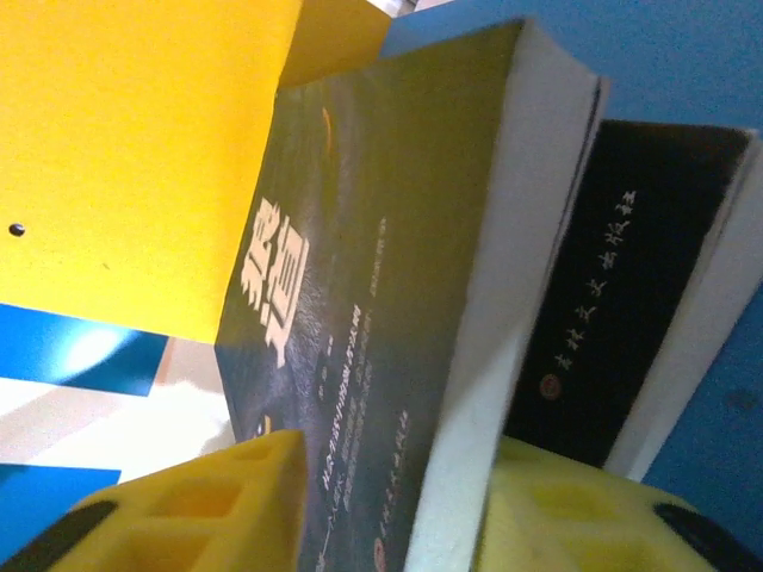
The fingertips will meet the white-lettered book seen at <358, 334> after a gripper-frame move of 0.6 cm left, 2.0 cm up and 1.4 cm forward.
